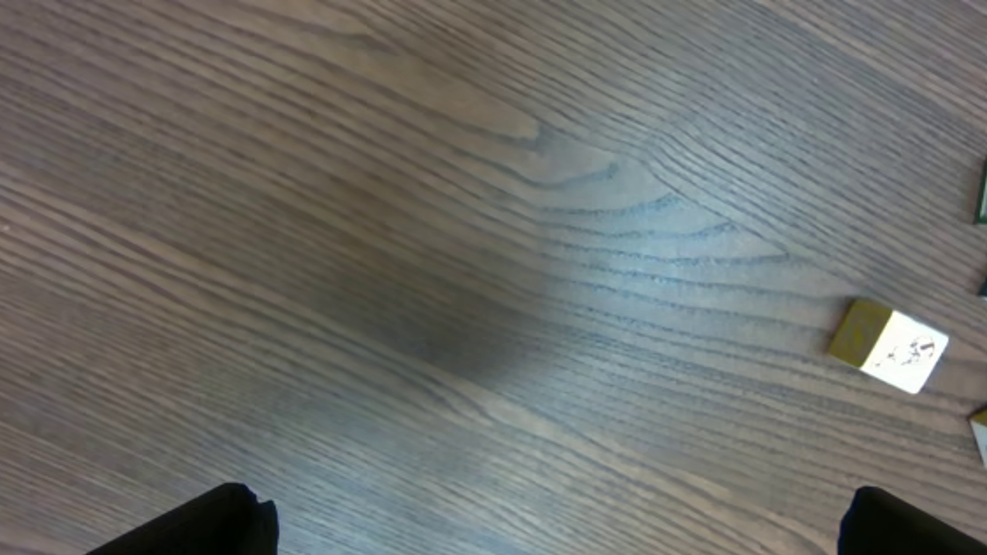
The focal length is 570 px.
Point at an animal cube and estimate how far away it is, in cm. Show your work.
Position in the image: (884, 343)
Opposite edges: (873, 376), (903, 315)
Size in pixels = sqrt((903 - 873)^2 + (376 - 315)^2) = 68 px
Actual size: about 3.0 cm
Depth = focal length * actual size / size in pixels = 570 * 3.0 / 68 = 25.1 cm
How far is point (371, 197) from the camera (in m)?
0.257
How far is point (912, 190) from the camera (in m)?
0.270
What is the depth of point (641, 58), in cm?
25.3
